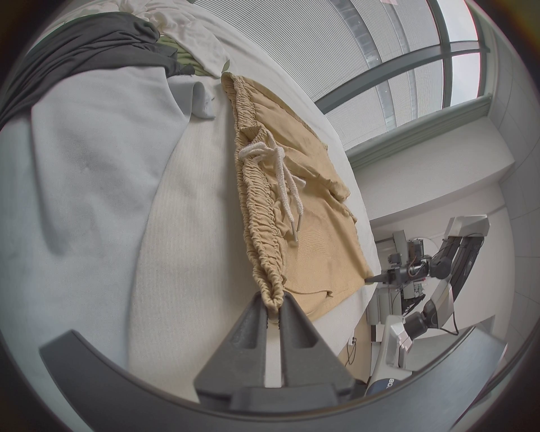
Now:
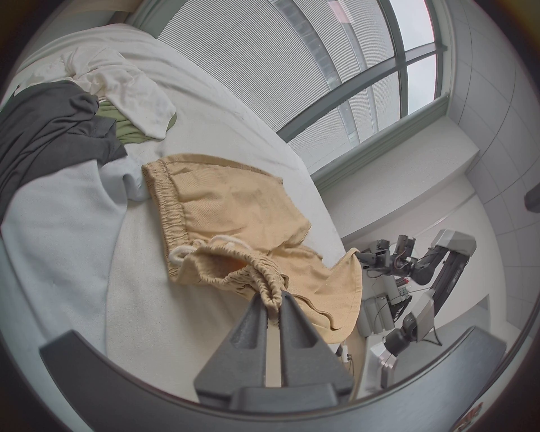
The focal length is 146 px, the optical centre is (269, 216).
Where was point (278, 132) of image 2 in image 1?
[315, 102]
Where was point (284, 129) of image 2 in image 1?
[320, 101]
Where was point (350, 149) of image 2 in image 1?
[387, 131]
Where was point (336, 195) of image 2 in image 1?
[368, 177]
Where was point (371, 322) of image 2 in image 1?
[380, 312]
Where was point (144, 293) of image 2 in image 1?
[203, 202]
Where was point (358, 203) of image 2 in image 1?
[388, 189]
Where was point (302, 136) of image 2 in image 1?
[339, 110]
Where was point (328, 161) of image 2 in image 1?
[363, 141]
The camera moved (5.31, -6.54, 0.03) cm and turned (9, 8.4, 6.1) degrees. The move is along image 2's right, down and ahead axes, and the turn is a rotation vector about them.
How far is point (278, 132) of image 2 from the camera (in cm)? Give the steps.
Match in image 1: (315, 102)
Lens distortion: too large to triangulate
Depth by eye ≈ 135.6 cm
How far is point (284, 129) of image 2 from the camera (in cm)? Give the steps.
Match in image 1: (320, 101)
Lens distortion: too large to triangulate
Depth by eye ≈ 133.2 cm
